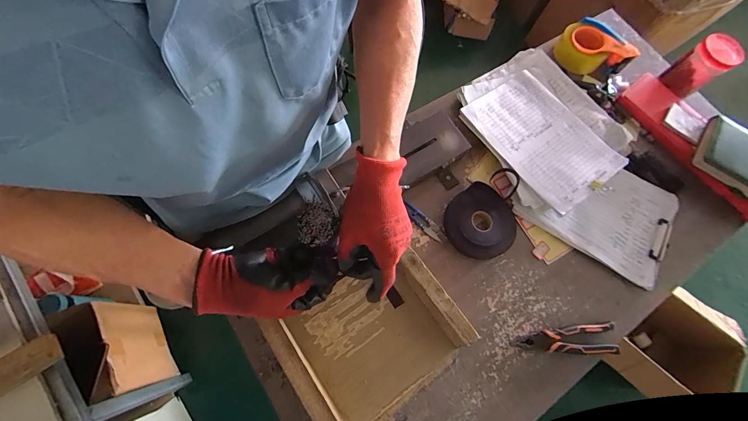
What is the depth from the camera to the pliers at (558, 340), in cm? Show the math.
Opposite edges: (511, 344), (618, 344)
Actual size parallel to the image plane: about 18.9 cm
Apparent size = 618 - 511 = 107 px
Focal length: about 330 px
Depth = focal length * actual size / apparent size = 330 * 18.9 / 107 = 58.3 cm
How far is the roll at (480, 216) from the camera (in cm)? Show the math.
Opposite edges: (453, 197), (507, 250)
Actual size parallel to the image plane: about 14.8 cm
Apparent size = sqrt((507 - 453)^2 + (250 - 197)^2) = 76 px
Depth = focal length * actual size / apparent size = 330 * 14.8 / 76 = 64.3 cm
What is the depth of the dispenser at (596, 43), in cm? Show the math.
Opposite edges: (564, 29), (619, 71)
Actual size parallel to the image plane: about 17.0 cm
Apparent size = sqrt((619 - 564)^2 + (71 - 29)^2) = 69 px
Depth = focal length * actual size / apparent size = 330 * 17.0 / 69 = 81.3 cm
